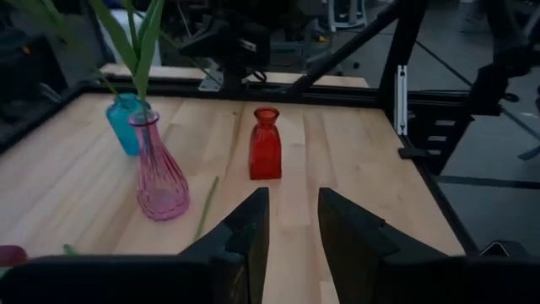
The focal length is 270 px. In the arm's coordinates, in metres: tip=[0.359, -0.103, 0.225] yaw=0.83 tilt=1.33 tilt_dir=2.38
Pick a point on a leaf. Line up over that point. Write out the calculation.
Leaf: pixel (110, 22)
Where the gripper would land: below the picture
Gap right in the picture ≈ -0.138 m
Gap up in the picture ≈ 0.150 m
Picture right, in the arm's axes = (cos(yaw), sin(yaw)) = (cos(0.83), sin(0.83)) = (0.675, 0.738)
Picture up, in the arm's axes = (-sin(yaw), cos(yaw)) = (-0.738, 0.675)
Move = gap right · picture right + gap up · picture up = -0.138 · (0.675, 0.738) + 0.150 · (-0.738, 0.675) = (-0.204, -0.001) m
Target = tip + move = (0.359, -0.103) + (-0.204, -0.001) = (0.155, -0.104) m
Length of the move = √((-0.204)² + (-0.001)²) = 0.204 m
Lined up to begin with (within 0.02 m)? 0.204 ≥ 0.02, so no
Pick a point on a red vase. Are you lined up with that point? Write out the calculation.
Red vase: pixel (265, 143)
Where the gripper would land: below the picture
Gap right in the picture ≈ -0.008 m
Gap up in the picture ≈ 0.271 m
Picture right, in the arm's axes = (cos(yaw), sin(yaw)) = (cos(0.83), sin(0.83)) = (0.675, 0.738)
Picture up, in the arm's axes = (-sin(yaw), cos(yaw)) = (-0.738, 0.675)
Move = gap right · picture right + gap up · picture up = -0.008 · (0.675, 0.738) + 0.271 · (-0.738, 0.675) = (-0.205, 0.177) m
Target = tip + move = (0.359, -0.103) + (-0.205, 0.177) = (0.154, 0.074) m
Length of the move = √((-0.205)² + 0.177²) = 0.271 m
Lined up (within 0.02 m)? 0.271 ≥ 0.02, so no
